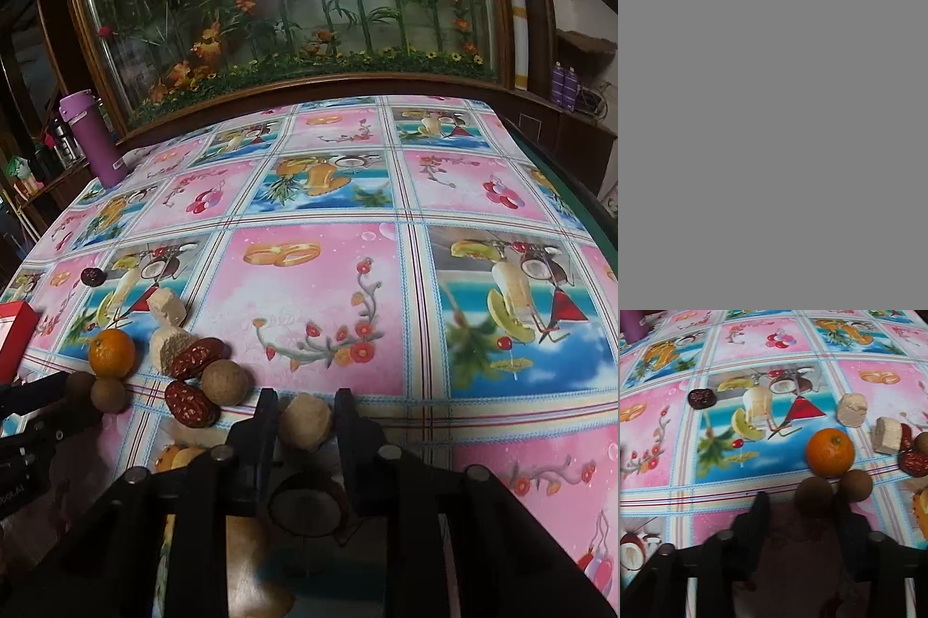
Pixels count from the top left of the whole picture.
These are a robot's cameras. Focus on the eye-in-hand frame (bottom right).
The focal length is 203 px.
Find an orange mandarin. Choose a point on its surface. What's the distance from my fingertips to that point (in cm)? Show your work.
Where the fingertips would meet: pixel (799, 500), depth: about 13.1 cm
Orange mandarin: pixel (830, 453), depth: about 12.1 cm
Forward = object depth - fingertip depth = 12.1 - 13.1 = -1.0 cm
Right of the fingertips: about 1.9 cm
Down from the fingertips: about -3.1 cm
Distance = sqrt(forward^2 + right^2 + down^2) = sqrt((-1.0)^2 + 1.9^2 + (-3.1)^2) = 3.8 cm
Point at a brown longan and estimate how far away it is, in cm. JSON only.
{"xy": [814, 497], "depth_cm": 10.8}
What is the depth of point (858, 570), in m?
0.062
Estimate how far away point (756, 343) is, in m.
0.236
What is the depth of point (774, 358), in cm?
21.4
